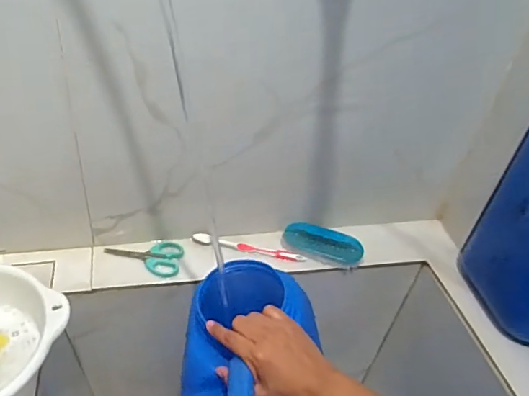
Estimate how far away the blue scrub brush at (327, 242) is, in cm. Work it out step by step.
Opposite edges: (283, 231), (363, 257)
Actual size across the line of sight ≈ 13.4 cm
Size in the image = sqrt((363 - 283)^2 + (257 - 231)^2) = 84 px
Focal length ≈ 470 px
Depth = focal length * actual size / size in the image = 470 * 13.4 / 84 = 75.0 cm
